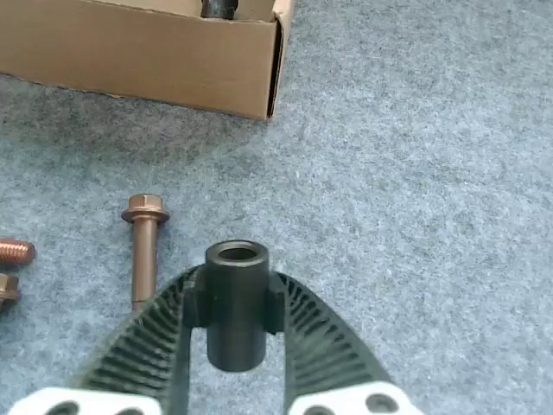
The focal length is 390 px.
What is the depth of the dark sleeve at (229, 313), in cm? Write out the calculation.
Real span ≈ 3.8 cm
Edges: (226, 370), (234, 240)
Span in the image = √((234 − 226)² + (370 − 240)²) = 130 px
Distance from the camera = focal length × real span ÷ span in the image = 390 × 3.8 ÷ 130 = 11.4 cm
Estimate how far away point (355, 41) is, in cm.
23.2
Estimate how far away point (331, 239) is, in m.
0.182
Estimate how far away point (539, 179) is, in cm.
20.4
